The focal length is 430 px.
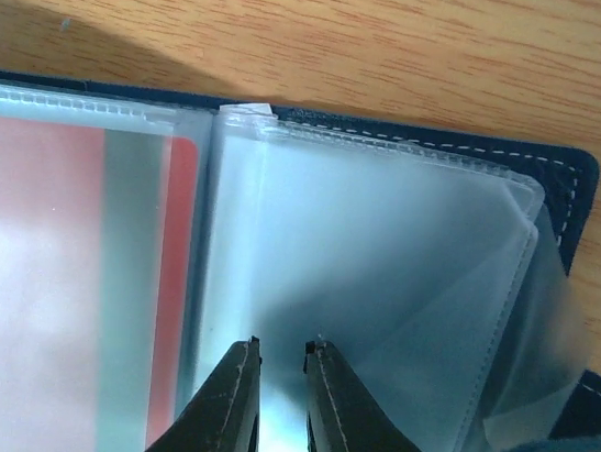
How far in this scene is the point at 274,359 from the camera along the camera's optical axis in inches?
3.60

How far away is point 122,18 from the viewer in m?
0.09

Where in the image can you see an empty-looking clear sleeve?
(371, 236)

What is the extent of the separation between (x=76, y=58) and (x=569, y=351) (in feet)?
0.40

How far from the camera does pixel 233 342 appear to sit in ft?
0.30

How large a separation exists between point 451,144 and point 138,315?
2.84 inches

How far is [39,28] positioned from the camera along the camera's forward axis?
0.321ft

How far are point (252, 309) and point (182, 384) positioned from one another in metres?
0.03

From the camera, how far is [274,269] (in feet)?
0.28

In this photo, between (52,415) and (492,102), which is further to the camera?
(52,415)

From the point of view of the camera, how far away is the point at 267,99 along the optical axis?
0.09 meters

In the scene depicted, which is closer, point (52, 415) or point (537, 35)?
point (537, 35)

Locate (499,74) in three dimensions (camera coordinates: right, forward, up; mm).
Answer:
(37, 80, 28)

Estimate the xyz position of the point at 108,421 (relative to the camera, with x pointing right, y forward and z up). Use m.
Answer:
(-0.046, 0.102, -0.047)

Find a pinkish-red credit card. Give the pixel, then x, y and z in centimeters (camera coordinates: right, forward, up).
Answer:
(41, 280), at (-5.6, 9.1, -1.2)

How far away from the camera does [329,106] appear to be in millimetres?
88

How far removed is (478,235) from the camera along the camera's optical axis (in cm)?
7.7

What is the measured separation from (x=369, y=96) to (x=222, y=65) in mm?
32
